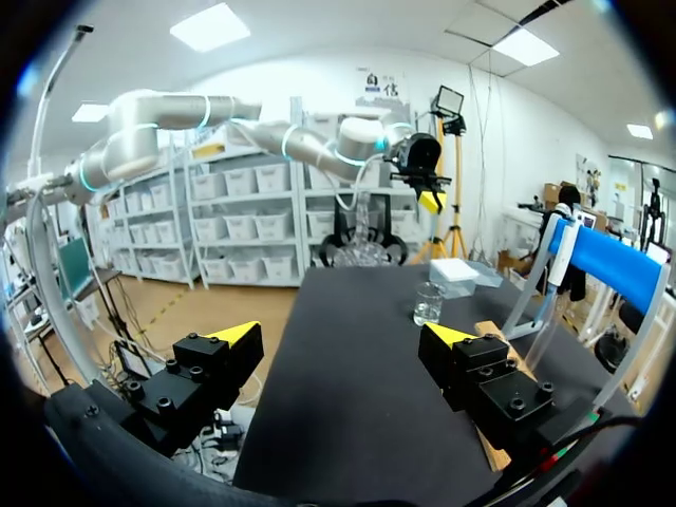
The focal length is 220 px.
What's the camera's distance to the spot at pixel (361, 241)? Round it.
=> 166 centimetres
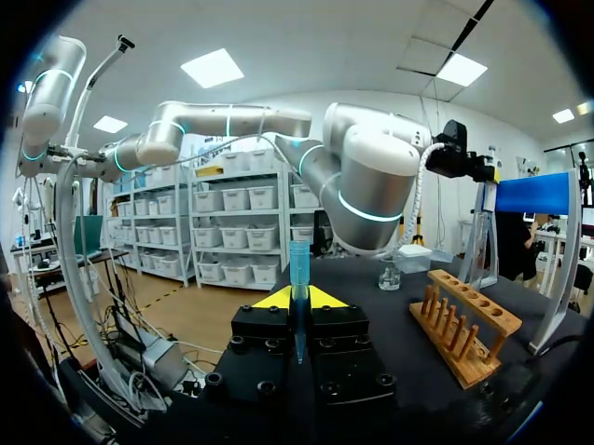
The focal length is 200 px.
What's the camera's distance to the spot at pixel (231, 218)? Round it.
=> 247 centimetres
